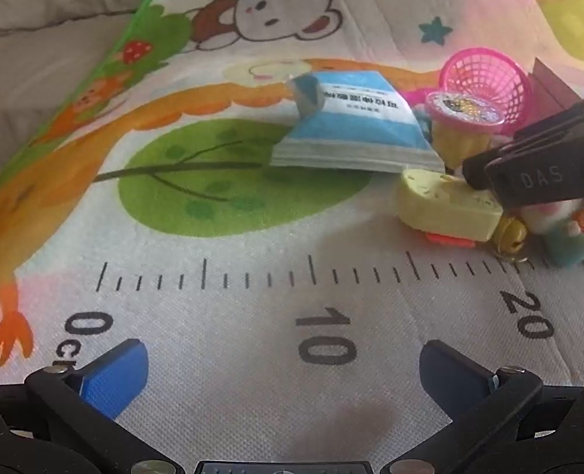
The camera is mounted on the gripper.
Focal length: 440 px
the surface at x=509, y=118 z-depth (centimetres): 32.9
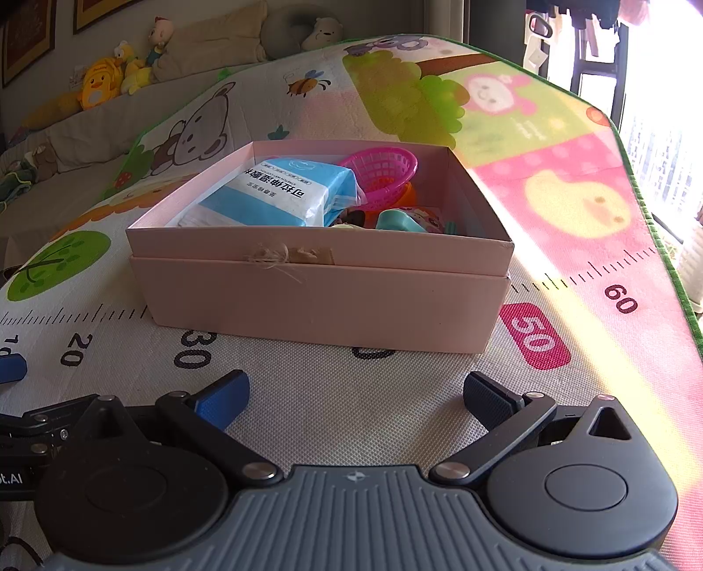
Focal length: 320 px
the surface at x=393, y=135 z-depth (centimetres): 41.7
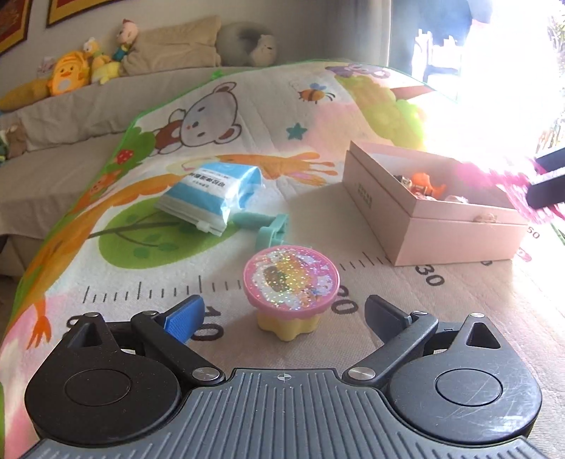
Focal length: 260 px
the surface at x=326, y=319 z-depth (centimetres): 17.7
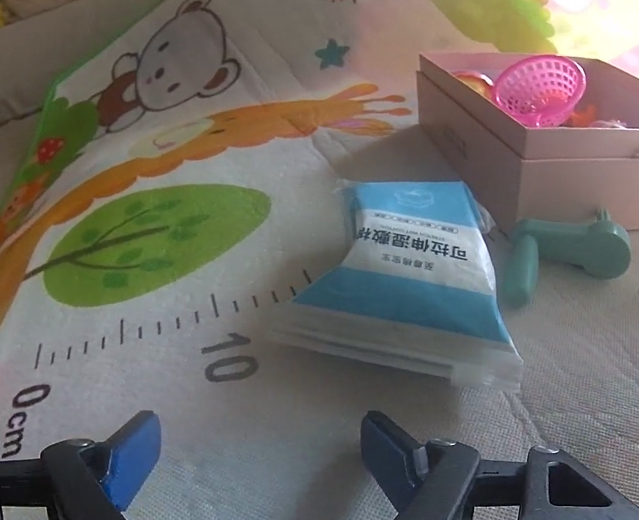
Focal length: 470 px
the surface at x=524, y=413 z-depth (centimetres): 16.8
